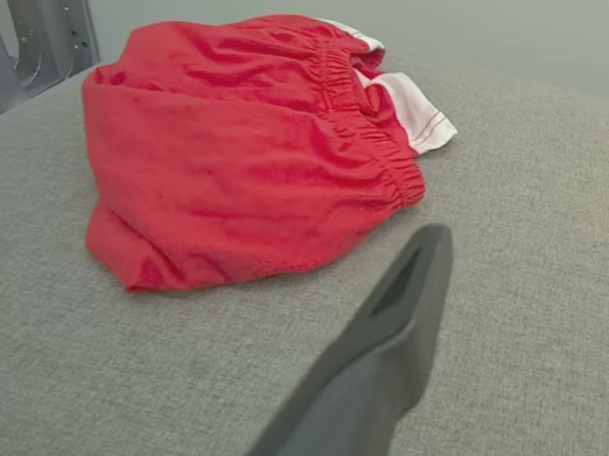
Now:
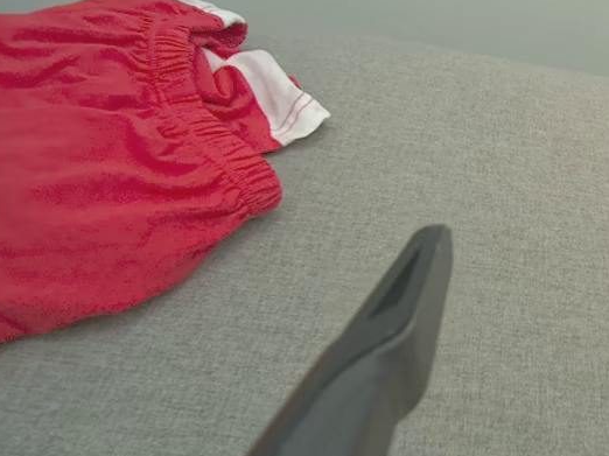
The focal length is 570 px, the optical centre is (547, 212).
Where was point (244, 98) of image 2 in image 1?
[388, 112]
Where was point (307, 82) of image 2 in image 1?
[434, 102]
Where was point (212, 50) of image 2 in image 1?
[359, 70]
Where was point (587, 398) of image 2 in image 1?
out of view
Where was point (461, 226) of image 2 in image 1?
[565, 234]
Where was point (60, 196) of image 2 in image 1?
[265, 174]
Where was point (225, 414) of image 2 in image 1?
hidden
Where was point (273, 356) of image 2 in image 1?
hidden
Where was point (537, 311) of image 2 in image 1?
out of view
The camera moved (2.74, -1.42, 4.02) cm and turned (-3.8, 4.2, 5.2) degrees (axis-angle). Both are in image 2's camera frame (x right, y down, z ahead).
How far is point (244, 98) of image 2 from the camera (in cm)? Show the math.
Same point in image 1: (388, 112)
Lens distortion: small
With the camera's turn undone = (388, 112) rotated by (3.8, -4.2, -5.2) degrees = (329, 87)
Shift in x = 329 − 244 = 85 px
Pixels from centre = 329 − 547 = -218 px
Depth = (focal length × move right − pixels from centre × move ahead) / shift = (570 × 2.74 − (-218) × 4.02) / 85 = (1561.8 − (-876.36)) / 85 = 2438.16 / 85 = 28.7 cm
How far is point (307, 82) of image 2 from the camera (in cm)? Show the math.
Same point in image 1: (434, 102)
Lens distortion: small
With the camera's turn undone = (434, 102) rotated by (3.8, -4.2, -5.2) degrees = (376, 73)
Shift in x = 376 − 307 = 69 px
Pixels from centre = 376 − 547 = -171 px
Depth = (focal length × move right − pixels from centre × move ahead) / shift = (570 × 2.74 − (-171) × 4.02) / 69 = (1561.8 − (-687.42)) / 69 = 2249.22 / 69 = 32.6 cm
